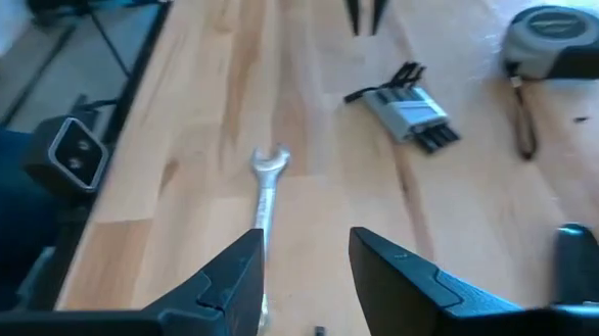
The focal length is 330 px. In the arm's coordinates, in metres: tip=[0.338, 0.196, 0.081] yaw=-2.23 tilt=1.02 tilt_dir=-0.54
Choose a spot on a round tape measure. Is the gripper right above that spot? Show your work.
Round tape measure: pixel (552, 35)
Spot straight below the gripper: (328, 318)
Gap right in the picture ≈ 0.181 m
Gap up in the picture ≈ 0.182 m
Picture right, in the arm's axes = (cos(yaw), sin(yaw)) = (cos(-2.23), sin(-2.23)) = (-0.612, -0.790)
Picture up, in the arm's axes = (-sin(yaw), cos(yaw)) = (0.790, -0.612)
Move = gap right × picture right + gap up × picture up = 0.181 × (-0.612, -0.790) + 0.182 × (0.790, -0.612) = (0.033, -0.254) m
New position = tip + move = (0.338, 0.196) + (0.033, -0.254) = (0.371, -0.058) m
Distance to move = √(0.033² + (-0.254)²) = 0.256 m
Lined up (within 0.02 m)? 0.256 ≥ 0.02, so no
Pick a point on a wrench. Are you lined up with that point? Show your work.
Wrench: pixel (268, 168)
Spot straight below the gripper: (328, 318)
Gap right in the picture ≈ -0.035 m
Gap up in the picture ≈ 0.109 m
Picture right, in the arm's axes = (cos(yaw), sin(yaw)) = (cos(-2.23), sin(-2.23)) = (-0.612, -0.790)
Picture up, in the arm's axes = (-sin(yaw), cos(yaw)) = (0.790, -0.612)
Move = gap right × picture right + gap up × picture up = -0.035 × (-0.612, -0.790) + 0.109 × (0.790, -0.612) = (0.108, -0.039) m
New position = tip + move = (0.338, 0.196) + (0.108, -0.039) = (0.446, 0.157) m
Distance to move = √(0.108² + (-0.039)²) = 0.115 m
Lined up (within 0.02 m)? 0.115 ≥ 0.02, so no
